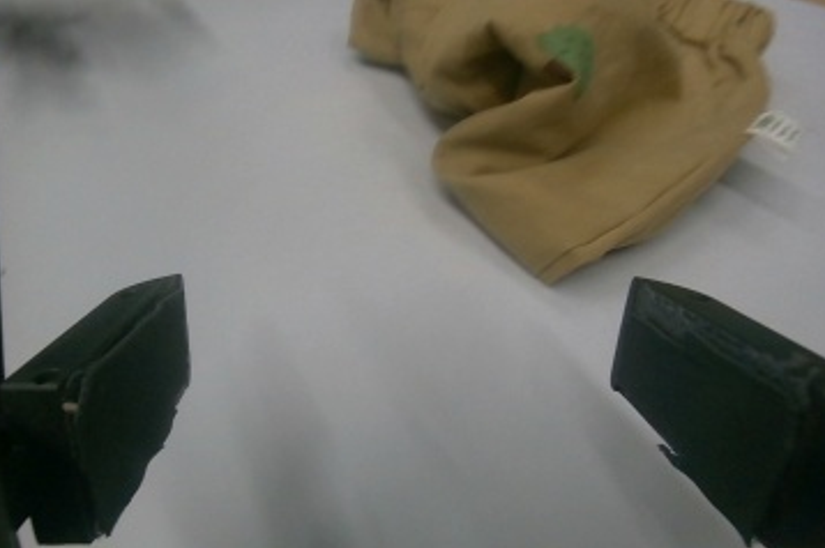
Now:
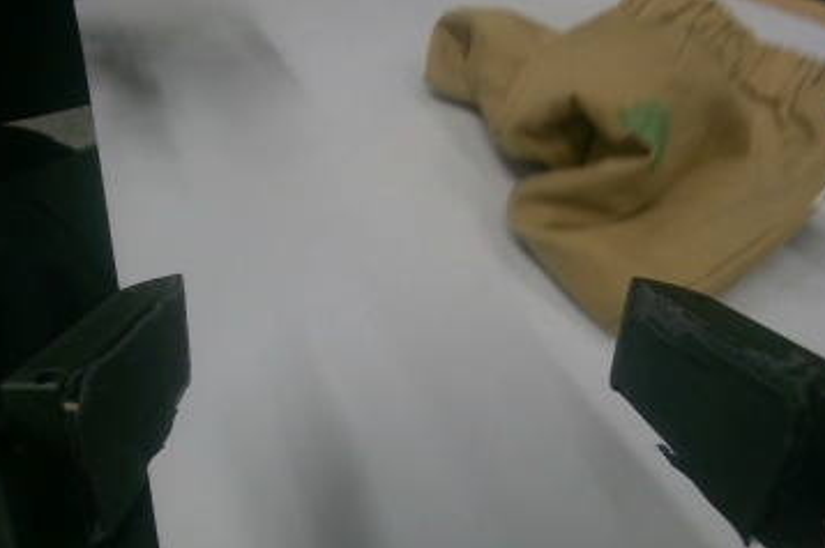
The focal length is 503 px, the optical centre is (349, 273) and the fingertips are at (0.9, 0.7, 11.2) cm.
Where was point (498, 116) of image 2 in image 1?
[419, 64]
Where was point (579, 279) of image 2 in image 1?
[509, 225]
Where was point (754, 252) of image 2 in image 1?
[690, 182]
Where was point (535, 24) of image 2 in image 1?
out of view
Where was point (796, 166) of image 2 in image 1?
[728, 103]
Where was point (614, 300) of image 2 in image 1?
[547, 245]
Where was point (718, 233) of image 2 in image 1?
[653, 167]
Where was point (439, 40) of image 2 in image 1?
[361, 2]
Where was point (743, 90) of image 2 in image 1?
[671, 33]
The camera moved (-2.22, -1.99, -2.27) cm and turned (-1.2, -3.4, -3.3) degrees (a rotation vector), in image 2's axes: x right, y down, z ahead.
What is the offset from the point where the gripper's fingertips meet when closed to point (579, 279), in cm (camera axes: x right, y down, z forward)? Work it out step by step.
Match in image 1: (509, 225)
Lens distortion: small
Corrected for the turn = (509, 225) rotated by (1.2, 3.4, 3.3) degrees = (546, 224)
Shift in y = 224 - 279 = -55 px
Pixels from centre = 224 - 273 = -49 px
Depth = (focal length × move down - pixels from centre × move ahead) / shift = (503 × (-1.99) - (-49) × (-2.27)) / (-55) = (-1000.97 - 111.23) / (-55) = -1112.2 / (-55) = 20.2 cm
Right of the camera = (x - centre x) × depth / focal length = (579 - 349) × 20.2 / 503 = 9.2 cm
Down from the camera = (y - centre y) × depth / focal length = (279 - 273) × 20.2 / 503 = 0.2 cm
From the fingertips = (right, down, depth) - fingertips = (9.2, 0.2, 20.2) - (0.9, 0.7, 11.2) = (8.3, -0.5, 9.0) cm
Would the fingertips close on that exact spot? no
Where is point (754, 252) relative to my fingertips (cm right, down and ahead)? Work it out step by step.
Match in image 1: (690, 182)
Lens distortion: small
Corrected for the turn = (690, 182) rotated by (1.2, 3.4, 3.3) degrees = (742, 188)
Shift in y = 188 - 252 = -64 px
Pixels from centre = 188 - 273 = -85 px
Depth = (focal length × move down - pixels from centre × move ahead) / shift = (503 × (-1.99) - (-85) × (-2.27)) / (-64) = (-1000.97 - 192.95) / (-64) = -1193.92 / (-64) = 18.7 cm
Right of the camera ≈ 15.3 cm
Down from the camera ≈ -0.8 cm
From the fingertips = (right, down, depth) - fingertips = (15.3, -0.8, 18.7) - (0.9, 0.7, 11.2) = (14.4, -1.5, 7.5) cm
Would the fingertips close on that exact spot? no
